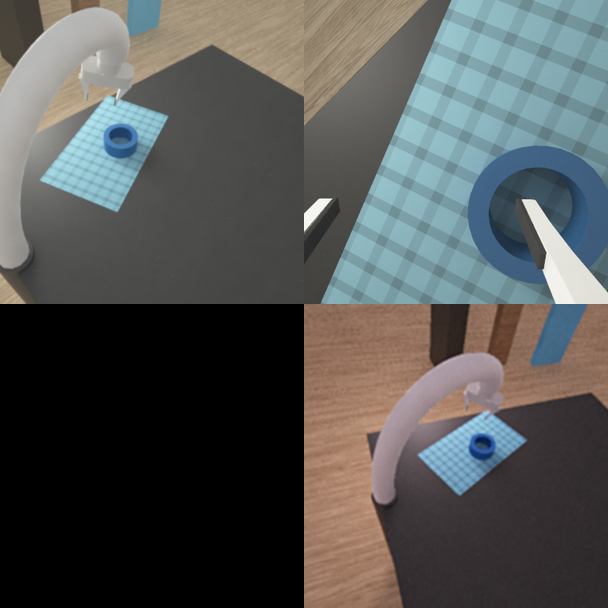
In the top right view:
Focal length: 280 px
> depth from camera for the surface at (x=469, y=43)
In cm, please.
27.8 cm.
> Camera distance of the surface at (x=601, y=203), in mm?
216 mm.
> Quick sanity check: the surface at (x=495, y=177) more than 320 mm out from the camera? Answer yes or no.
No.
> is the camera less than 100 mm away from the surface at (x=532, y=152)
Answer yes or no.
No.
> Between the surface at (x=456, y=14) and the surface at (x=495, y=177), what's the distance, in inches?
6.5 in.
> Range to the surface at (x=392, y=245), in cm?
28.9 cm.
